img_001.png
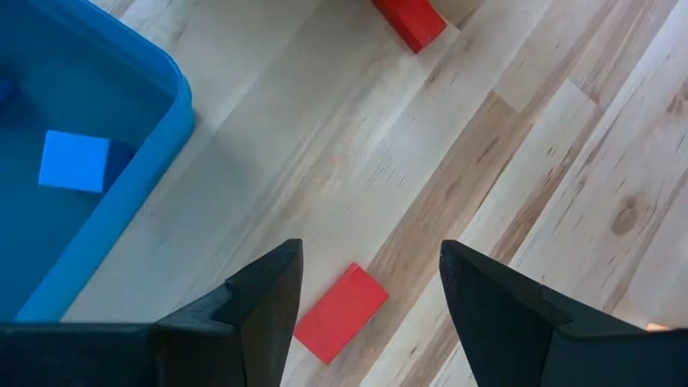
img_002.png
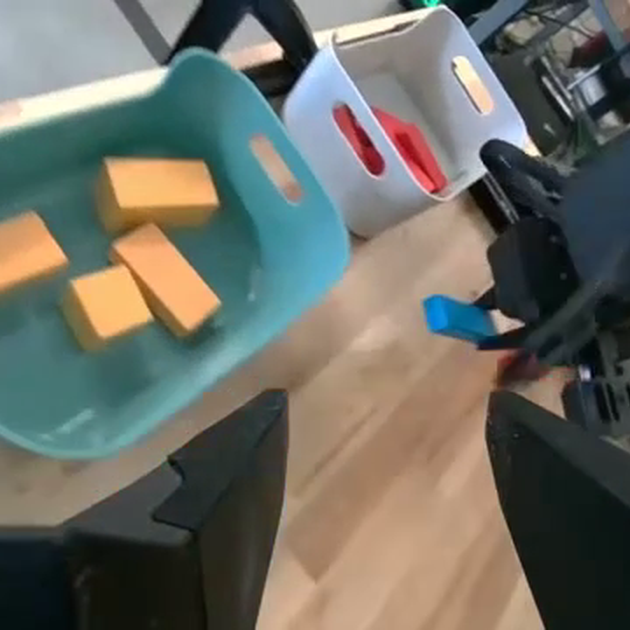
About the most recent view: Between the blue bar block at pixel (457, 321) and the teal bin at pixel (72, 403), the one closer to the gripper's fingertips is the teal bin.
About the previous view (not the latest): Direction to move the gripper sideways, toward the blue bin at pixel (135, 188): left.
